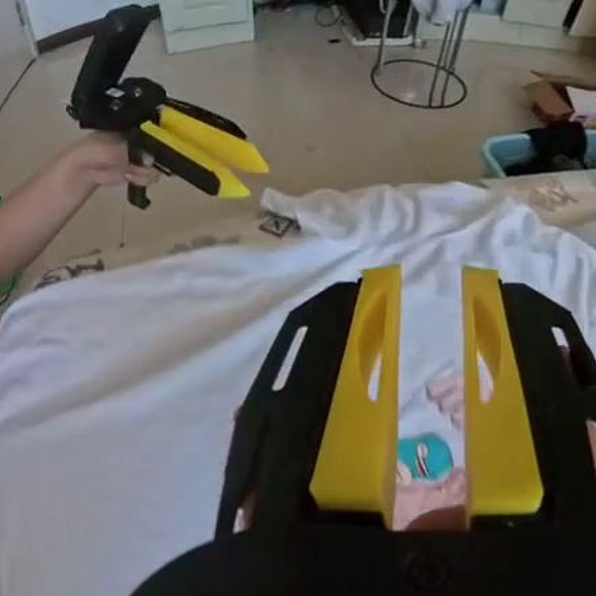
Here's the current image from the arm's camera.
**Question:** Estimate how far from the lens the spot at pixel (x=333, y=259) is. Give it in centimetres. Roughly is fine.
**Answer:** Close to 39 cm.

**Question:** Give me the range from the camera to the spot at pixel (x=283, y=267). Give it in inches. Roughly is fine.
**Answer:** 15 in or so.

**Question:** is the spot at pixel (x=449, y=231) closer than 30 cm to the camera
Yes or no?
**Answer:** no

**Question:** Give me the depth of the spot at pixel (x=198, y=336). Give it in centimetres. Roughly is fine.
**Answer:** Around 36 cm.

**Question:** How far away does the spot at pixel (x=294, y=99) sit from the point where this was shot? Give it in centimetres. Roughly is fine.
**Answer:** Somewhere near 149 cm.

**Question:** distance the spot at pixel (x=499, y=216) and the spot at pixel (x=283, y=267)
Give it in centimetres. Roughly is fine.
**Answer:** approx 25 cm

